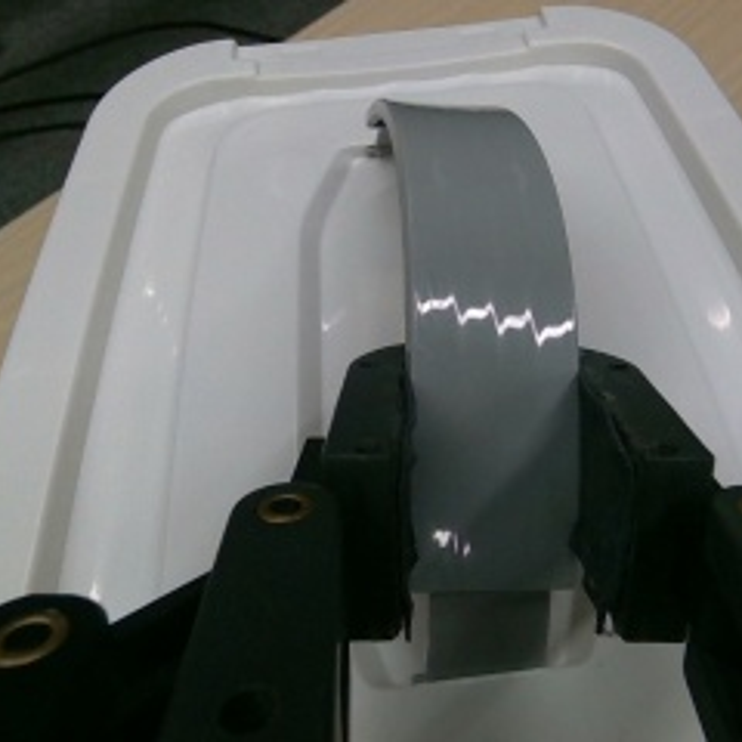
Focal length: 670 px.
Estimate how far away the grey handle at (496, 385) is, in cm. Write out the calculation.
Real size ≈ 2.5 cm
Edge pixels: (409, 391), (575, 380)
Apparent size = √((575 − 409)² + (391 − 380)²) = 166 px
Depth = focal length × real size ÷ apparent size = 670 × 2.5 ÷ 166 = 10.1 cm
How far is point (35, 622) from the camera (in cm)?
5.8
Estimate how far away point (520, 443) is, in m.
0.097
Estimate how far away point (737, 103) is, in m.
0.401
